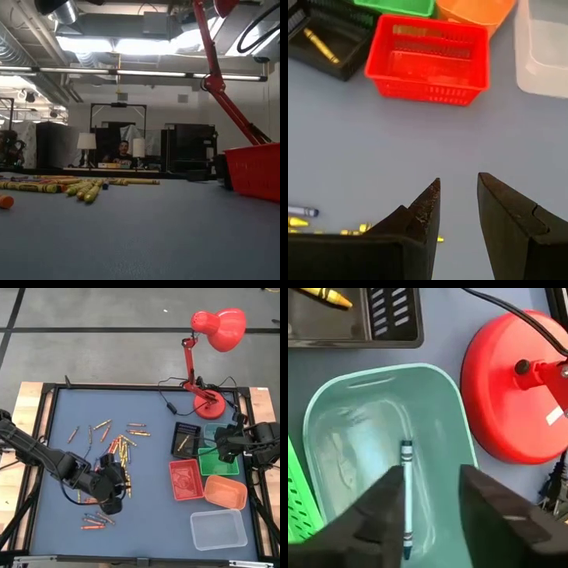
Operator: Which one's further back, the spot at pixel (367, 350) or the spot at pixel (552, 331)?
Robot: spot at pixel (552, 331)
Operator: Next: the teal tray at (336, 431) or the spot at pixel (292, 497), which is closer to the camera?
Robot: spot at pixel (292, 497)
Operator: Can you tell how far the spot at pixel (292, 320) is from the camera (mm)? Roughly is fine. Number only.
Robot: 210
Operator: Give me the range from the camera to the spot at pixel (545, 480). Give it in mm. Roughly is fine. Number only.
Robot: 344
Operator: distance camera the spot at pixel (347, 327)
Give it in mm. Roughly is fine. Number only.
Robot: 230
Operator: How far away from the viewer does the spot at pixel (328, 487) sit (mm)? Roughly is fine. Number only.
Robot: 220
